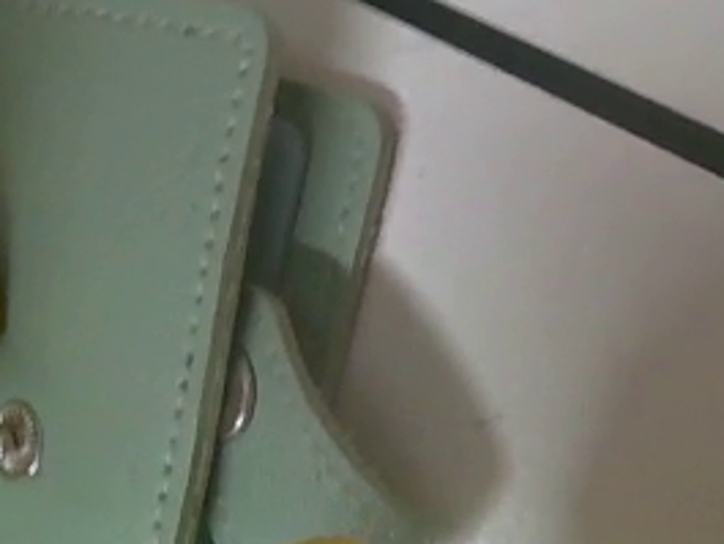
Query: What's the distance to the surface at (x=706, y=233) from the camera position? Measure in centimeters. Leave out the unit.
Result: 10.0
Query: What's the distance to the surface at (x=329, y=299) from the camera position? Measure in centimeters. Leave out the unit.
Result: 12.2
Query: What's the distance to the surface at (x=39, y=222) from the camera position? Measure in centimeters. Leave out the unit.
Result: 12.9
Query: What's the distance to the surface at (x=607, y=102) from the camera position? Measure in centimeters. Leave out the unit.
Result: 10.5
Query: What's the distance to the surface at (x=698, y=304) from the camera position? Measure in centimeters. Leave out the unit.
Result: 10.1
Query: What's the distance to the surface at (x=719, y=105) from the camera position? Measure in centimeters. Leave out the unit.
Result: 9.8
